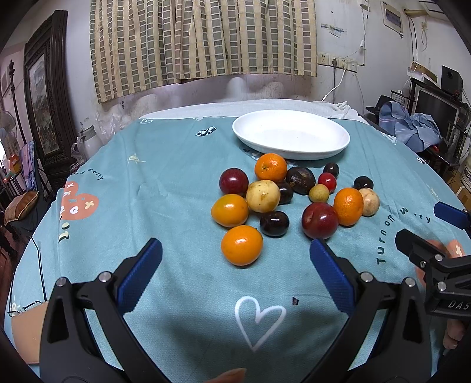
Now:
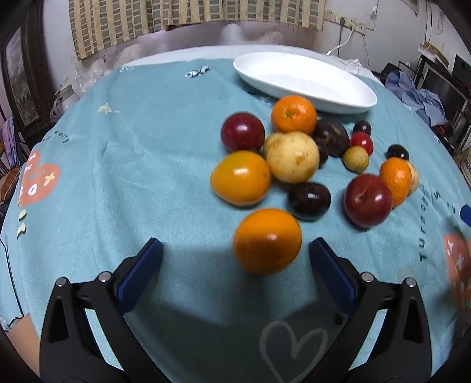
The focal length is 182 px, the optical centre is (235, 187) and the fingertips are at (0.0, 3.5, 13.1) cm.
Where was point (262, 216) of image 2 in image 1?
[235, 231]
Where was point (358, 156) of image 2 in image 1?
[318, 191]
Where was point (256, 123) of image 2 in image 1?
[241, 175]
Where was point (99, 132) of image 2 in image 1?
[134, 178]
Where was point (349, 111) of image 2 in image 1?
[322, 156]
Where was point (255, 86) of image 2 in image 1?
[248, 145]
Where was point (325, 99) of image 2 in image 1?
[298, 151]
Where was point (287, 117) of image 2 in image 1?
[264, 170]
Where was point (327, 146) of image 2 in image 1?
[293, 187]
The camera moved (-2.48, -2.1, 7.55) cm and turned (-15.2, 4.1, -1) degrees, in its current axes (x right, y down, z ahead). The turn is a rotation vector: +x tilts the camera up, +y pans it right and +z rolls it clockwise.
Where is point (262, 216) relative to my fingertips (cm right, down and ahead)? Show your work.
Match in image 1: (235, 231)
Lens distortion: small
Corrected for the turn = (235, 231) rotated by (15.2, -4.1, 1) degrees = (222, 182)
Disparity in x = 222 − 262 = -40 px
Pixels from centre = 222 − 235 = -13 px
Depth = (focal length × move right − pixels from centre × move ahead) / disparity = (182 × (-2.48) − (-13) × 7.55) / (-40) = (-451.36 − (-98.15)) / (-40) = -353.21 / (-40) = 8.8 cm
Right of the camera = (x − centre x) × depth / focal length = (262 − 235) × 8.8 / 182 = 1.3 cm
Down from the camera = (y − centre y) × depth / focal length = (216 − 187) × 8.8 / 182 = 1.4 cm
Offset = (right, down, depth) − fingertips = (1.3, 1.4, 8.8) − (0.0, 3.5, 13.1) = (1.3, -2.1, -4.3) cm
Between the fingers? no
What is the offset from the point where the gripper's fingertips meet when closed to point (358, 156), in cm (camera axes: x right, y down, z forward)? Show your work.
Match in image 1: (318, 191)
Lens distortion: too large to triangulate
Depth by eye ≈ 14.2 cm
Right of the camera ≈ 11.7 cm
Down from the camera ≈ -2.9 cm
Offset = (right, down, depth) − fingertips = (11.7, -2.9, 14.2) − (0.0, 3.5, 13.1) = (11.7, -6.4, 1.1) cm
Between the fingers? no
